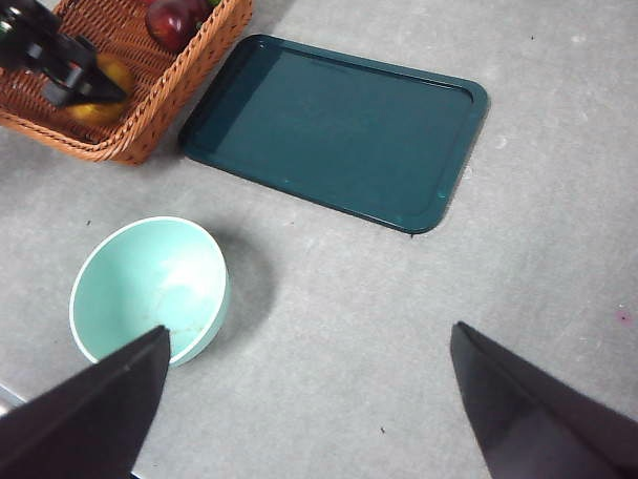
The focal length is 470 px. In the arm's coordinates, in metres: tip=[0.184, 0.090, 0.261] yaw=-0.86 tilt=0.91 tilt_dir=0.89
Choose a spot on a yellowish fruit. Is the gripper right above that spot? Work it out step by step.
Yellowish fruit: at (115, 71)
Going straight down, the gripper lands at: (384, 439)
Offset right in the picture ≈ -0.236 m
Offset up in the picture ≈ 0.327 m
Picture right, in the arm's axes = (cos(yaw), sin(yaw)) = (cos(-0.86), sin(-0.86)) = (0.652, -0.758)
Picture up, in the arm's axes = (-sin(yaw), cos(yaw)) = (0.758, 0.652)
Move = offset right × picture right + offset up × picture up = -0.236 × (0.652, -0.758) + 0.327 × (0.758, 0.652) = (0.094, 0.392) m
Target = tip + move = (0.184, 0.090) + (0.094, 0.392) = (0.278, 0.482) m
Length of the move = √(0.094² + 0.392²) = 0.403 m
Lined up (within 0.02 m)? 0.403 ≥ 0.02, so no
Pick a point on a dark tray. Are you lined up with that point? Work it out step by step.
Dark tray: at (334, 127)
Going straight down, the gripper lands at: (384, 439)
Offset right in the picture ≈ -0.027 m
Offset up in the picture ≈ 0.267 m
Picture right, in the arm's axes = (cos(yaw), sin(yaw)) = (cos(-0.86), sin(-0.86)) = (0.652, -0.758)
Picture up, in the arm's axes = (-sin(yaw), cos(yaw)) = (0.758, 0.652)
Move = offset right × picture right + offset up × picture up = -0.027 × (0.652, -0.758) + 0.267 × (0.758, 0.652) = (0.185, 0.195) m
Target = tip + move = (0.184, 0.090) + (0.185, 0.195) = (0.369, 0.285) m
Length of the move = √(0.185² + 0.195²) = 0.269 m
Lined up (within 0.02 m)? 0.269 ≥ 0.02, so no
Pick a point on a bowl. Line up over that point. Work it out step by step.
Bowl: at (150, 286)
Going straight down, the gripper lands at: (384, 439)
Offset right in the picture ≈ -0.191 m
Offset up in the picture ≈ 0.120 m
Picture right, in the arm's axes = (cos(yaw), sin(yaw)) = (cos(-0.86), sin(-0.86)) = (0.652, -0.758)
Picture up, in the arm's axes = (-sin(yaw), cos(yaw)) = (0.758, 0.652)
Move = offset right × picture right + offset up × picture up = -0.191 × (0.652, -0.758) + 0.120 × (0.758, 0.652) = (-0.034, 0.223) m
Target = tip + move = (0.184, 0.090) + (-0.034, 0.223) = (0.150, 0.313) m
Length of the move = √((-0.034)² + 0.223²) = 0.226 m
Lined up before the move (within 0.02 m)? 0.226 ≥ 0.02, so no
